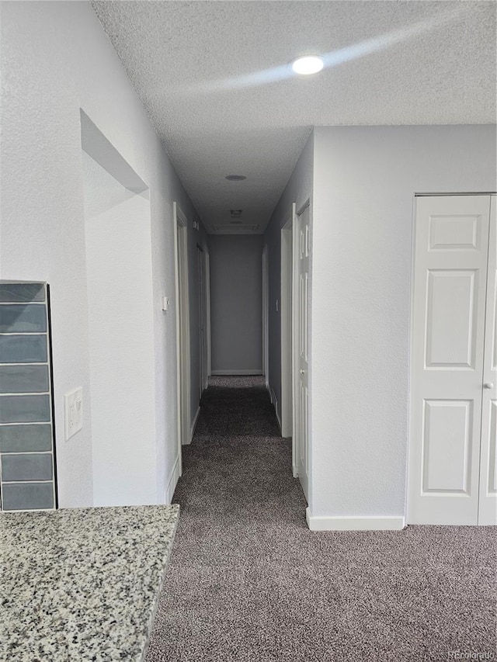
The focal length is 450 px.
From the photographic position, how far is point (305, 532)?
2672 mm

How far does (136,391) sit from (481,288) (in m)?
2.10

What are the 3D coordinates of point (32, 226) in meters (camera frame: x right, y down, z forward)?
(-0.51, -0.25, 1.05)

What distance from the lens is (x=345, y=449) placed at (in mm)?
2691

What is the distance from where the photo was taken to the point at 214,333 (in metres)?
7.70

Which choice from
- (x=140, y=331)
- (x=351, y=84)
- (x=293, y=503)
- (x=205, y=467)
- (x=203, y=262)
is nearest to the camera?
(x=351, y=84)

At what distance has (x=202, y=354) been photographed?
630 centimetres

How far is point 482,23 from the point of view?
157 cm

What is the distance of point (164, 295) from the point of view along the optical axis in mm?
2881

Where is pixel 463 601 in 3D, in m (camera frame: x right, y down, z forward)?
(0.99, 1.25, 2.05)

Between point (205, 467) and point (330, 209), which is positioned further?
point (205, 467)

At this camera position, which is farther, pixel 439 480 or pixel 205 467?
pixel 205 467

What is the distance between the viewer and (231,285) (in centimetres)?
766

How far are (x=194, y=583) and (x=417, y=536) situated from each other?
133 centimetres

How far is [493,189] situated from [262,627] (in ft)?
8.42

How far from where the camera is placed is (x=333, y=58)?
70.6 inches

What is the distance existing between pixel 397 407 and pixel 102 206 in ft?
6.71

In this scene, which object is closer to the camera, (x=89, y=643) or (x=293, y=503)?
(x=89, y=643)

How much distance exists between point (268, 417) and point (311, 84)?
3.79 meters

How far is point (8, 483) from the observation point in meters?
1.13

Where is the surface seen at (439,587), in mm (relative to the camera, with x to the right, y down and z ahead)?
(924, 1242, 2156)

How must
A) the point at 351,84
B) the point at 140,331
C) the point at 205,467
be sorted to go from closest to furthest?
the point at 351,84, the point at 140,331, the point at 205,467

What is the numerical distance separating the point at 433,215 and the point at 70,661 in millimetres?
2643
